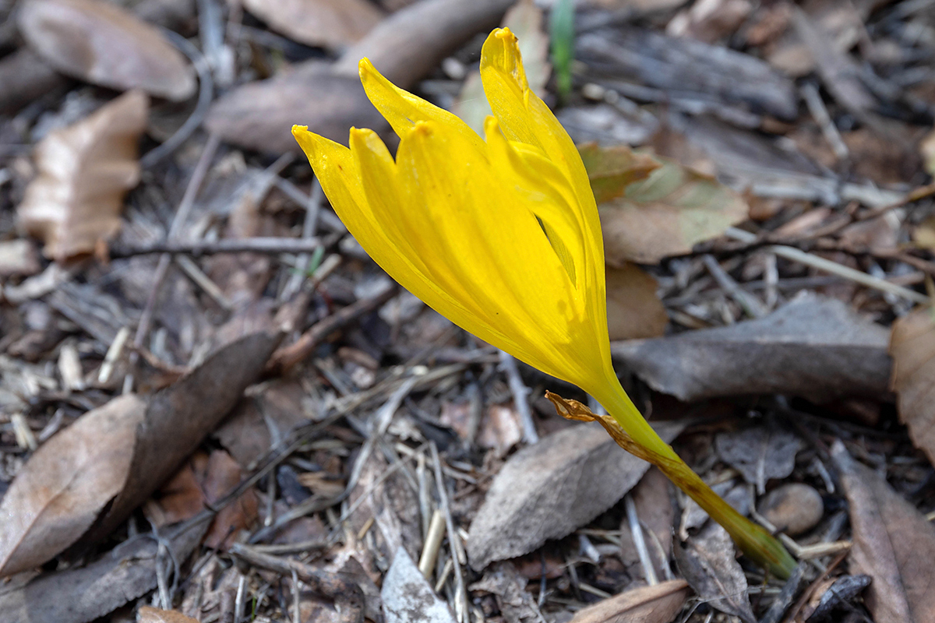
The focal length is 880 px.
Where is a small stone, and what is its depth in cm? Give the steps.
Location: (793, 508)
Edge pixels: (759, 506), (823, 509)
Size in pixels = √((823 − 759)² + (509 − 506)²) = 64 px
Actual size ≈ 1.2 cm
Distance from the camera = focal length × actual size ÷ size in pixels = 880 × 1.2 ÷ 64 = 16.5 cm
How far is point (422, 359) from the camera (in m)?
0.187
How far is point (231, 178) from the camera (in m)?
0.234
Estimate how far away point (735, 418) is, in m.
0.168
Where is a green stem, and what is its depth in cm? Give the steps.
Location: (696, 487)
Edge pixels: (595, 396), (788, 575)
Size in pixels = √((788 − 595)² + (575 − 396)²) = 263 px
Actual size ≈ 4.0 cm
Distance from the camera = focal length × actual size ÷ size in pixels = 880 × 4.0 ÷ 263 = 13.4 cm
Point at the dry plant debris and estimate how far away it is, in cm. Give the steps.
Location: (768, 355)
Edge pixels: (617, 359), (884, 350)
Size in pixels = √((884 − 617)² + (359 − 350)²) = 267 px
Actual size ≈ 4.9 cm
Distance from the camera = focal length × actual size ÷ size in pixels = 880 × 4.9 ÷ 267 = 16.1 cm
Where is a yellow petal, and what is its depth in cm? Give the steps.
Location: (527, 110)
Edge pixels: (485, 43), (598, 234)
Size in pixels = √((598 − 485)² + (234 − 43)²) = 222 px
Actual size ≈ 3.0 cm
Distance from the camera = focal length × actual size ÷ size in pixels = 880 × 3.0 ÷ 222 = 11.9 cm
